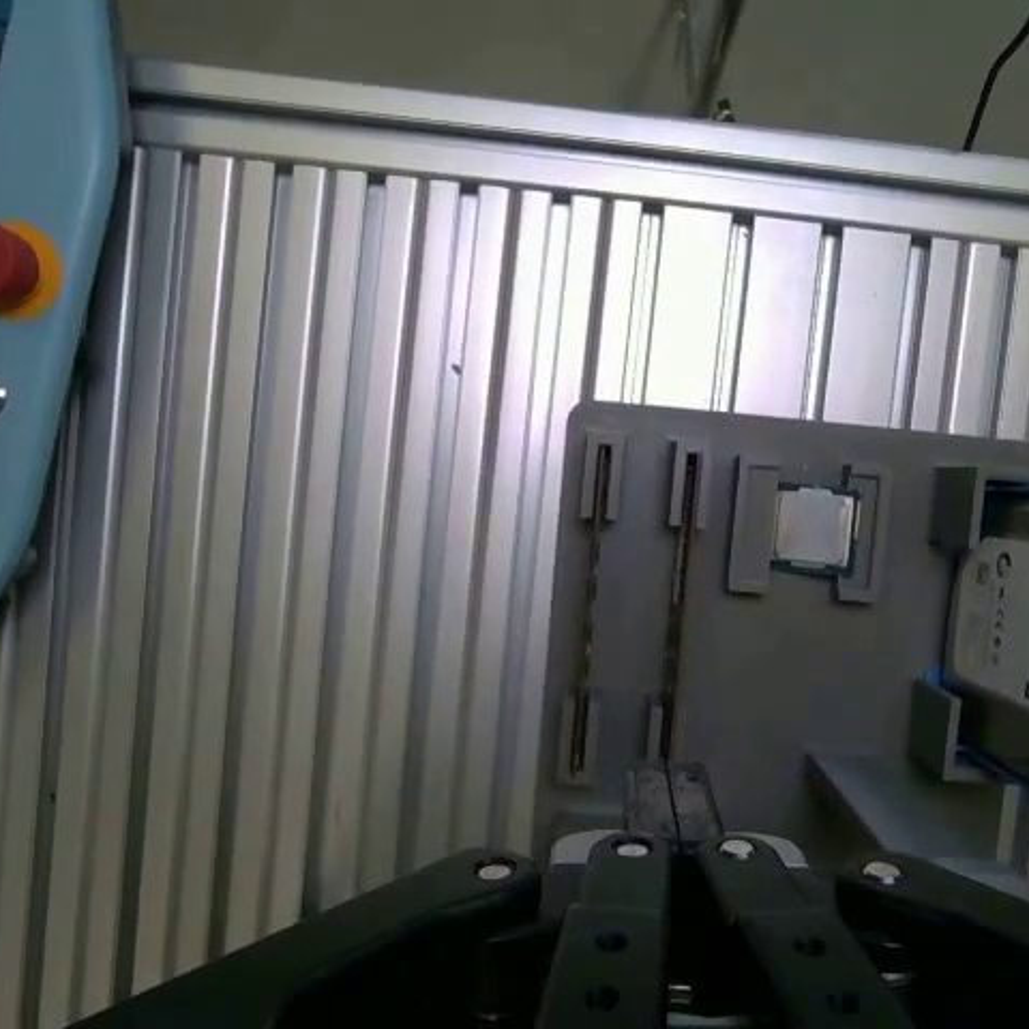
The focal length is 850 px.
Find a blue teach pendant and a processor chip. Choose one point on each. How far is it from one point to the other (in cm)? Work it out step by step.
Blue teach pendant: at (3, 324), depth ≈ 32.0 cm
Processor chip: at (813, 524), depth ≈ 35.7 cm
Gap in the image plane ≈ 32.7 cm
Depth gap = 35.7 - 32.0 = 3.7 cm
Distance = √(gap in the image plane² + depth gap²) = √(32.7² + 3.7²) = 32.9 cm
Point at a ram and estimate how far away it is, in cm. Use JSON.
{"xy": [674, 618], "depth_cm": 36.1}
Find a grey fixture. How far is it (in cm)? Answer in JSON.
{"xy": [796, 687], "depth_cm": 36.8}
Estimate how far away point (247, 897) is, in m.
0.37
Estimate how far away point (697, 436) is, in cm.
36.1
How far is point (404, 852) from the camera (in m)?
0.37
